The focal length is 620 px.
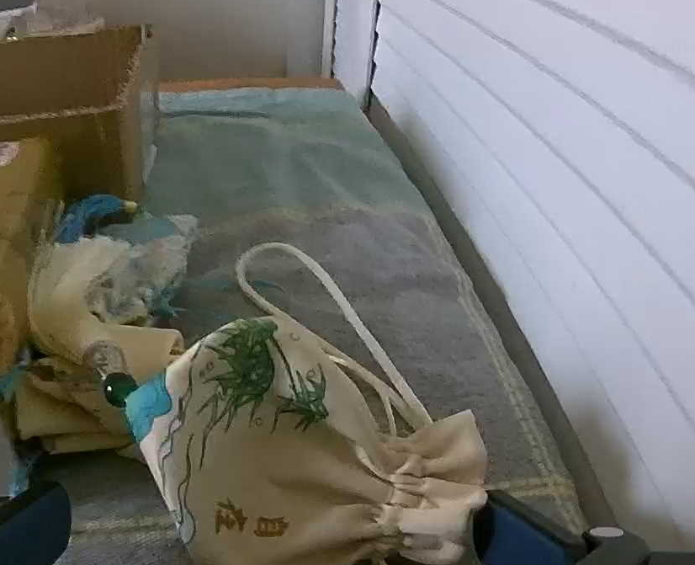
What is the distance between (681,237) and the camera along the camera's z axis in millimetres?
154

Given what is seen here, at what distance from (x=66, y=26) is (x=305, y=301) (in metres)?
0.751

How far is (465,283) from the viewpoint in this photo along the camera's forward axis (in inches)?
10.30

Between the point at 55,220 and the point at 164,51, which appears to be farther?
the point at 164,51

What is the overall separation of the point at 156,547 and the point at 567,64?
205 mm

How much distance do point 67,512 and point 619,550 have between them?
10.4 centimetres

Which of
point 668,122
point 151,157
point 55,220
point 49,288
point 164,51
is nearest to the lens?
point 668,122

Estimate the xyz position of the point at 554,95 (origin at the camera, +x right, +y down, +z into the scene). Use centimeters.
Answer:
(7.8, -7.0, 21.9)

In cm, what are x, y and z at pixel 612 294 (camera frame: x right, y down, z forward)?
(8.5, 0.2, 18.8)

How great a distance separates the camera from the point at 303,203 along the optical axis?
0.294 m

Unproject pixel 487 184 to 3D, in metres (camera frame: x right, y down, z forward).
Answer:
(0.065, -0.046, 0.285)

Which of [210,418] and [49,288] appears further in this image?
[49,288]

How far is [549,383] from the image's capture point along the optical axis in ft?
0.748

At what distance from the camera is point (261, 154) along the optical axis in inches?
13.43

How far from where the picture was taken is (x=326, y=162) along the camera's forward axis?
0.337 metres

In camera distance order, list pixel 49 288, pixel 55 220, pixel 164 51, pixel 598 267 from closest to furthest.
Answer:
pixel 49 288, pixel 598 267, pixel 55 220, pixel 164 51

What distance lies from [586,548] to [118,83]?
34.8 centimetres

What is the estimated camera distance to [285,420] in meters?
0.133

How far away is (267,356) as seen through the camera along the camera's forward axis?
0.134 meters

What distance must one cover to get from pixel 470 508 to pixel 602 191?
0.117 m

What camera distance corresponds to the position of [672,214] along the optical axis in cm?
15.8

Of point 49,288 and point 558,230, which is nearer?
point 49,288

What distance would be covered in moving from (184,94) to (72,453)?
0.315 m
